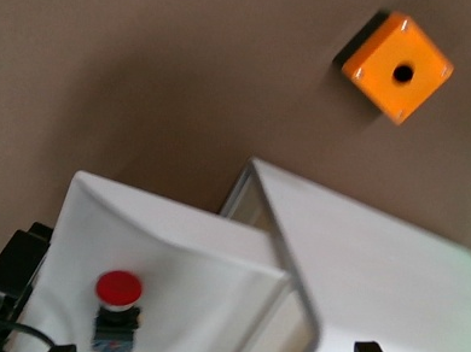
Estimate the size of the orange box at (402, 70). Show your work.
Actual size ≈ 9.4 cm
Endpoints: (362, 30), (428, 96)
Size in pixels = √((428 − 362)² + (96 − 30)²) = 93 px
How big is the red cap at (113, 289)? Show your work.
Actual size ≈ 3.8 cm
Endpoints: (96, 289), (141, 289)
Size in pixels = 141 − 96 = 45 px
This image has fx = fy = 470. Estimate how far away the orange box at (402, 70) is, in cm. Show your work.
Depth = focal length × actual size ÷ size in pixels = 470 × 9.4 ÷ 93 = 47.5 cm
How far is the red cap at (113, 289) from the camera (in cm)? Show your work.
Depth = focal length × actual size ÷ size in pixels = 470 × 3.8 ÷ 45 = 39.7 cm
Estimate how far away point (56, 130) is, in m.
0.493
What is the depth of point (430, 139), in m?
0.564
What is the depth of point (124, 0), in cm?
44.3
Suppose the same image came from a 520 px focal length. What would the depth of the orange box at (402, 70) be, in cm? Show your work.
Depth = focal length × actual size ÷ size in pixels = 520 × 9.4 ÷ 93 = 52.6 cm
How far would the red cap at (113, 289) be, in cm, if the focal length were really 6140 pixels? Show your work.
Depth = focal length × actual size ÷ size in pixels = 6140 × 3.8 ÷ 45 = 518.5 cm
